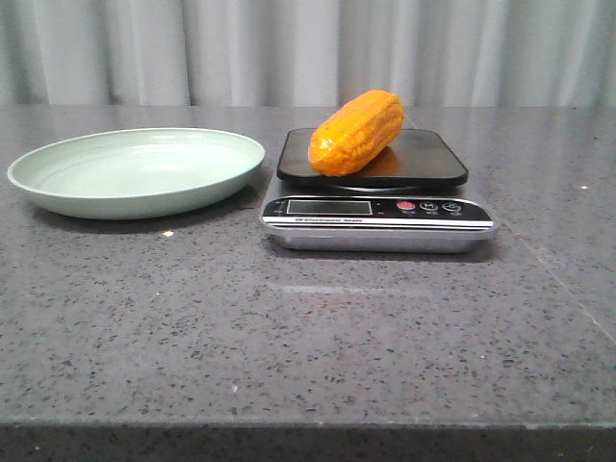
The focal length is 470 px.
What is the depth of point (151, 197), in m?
0.309
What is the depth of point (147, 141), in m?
0.481
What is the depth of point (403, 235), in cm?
27.5
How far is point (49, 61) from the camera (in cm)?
73.9
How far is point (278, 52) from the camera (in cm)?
80.7
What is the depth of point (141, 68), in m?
0.744
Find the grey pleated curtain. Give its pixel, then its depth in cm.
(55, 54), 73.4 cm
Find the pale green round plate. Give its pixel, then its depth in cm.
(79, 176), 42.5 cm
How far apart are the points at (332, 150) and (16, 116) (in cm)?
71.7
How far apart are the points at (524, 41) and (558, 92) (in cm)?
11.1
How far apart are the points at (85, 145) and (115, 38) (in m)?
0.429
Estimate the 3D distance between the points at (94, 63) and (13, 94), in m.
0.152
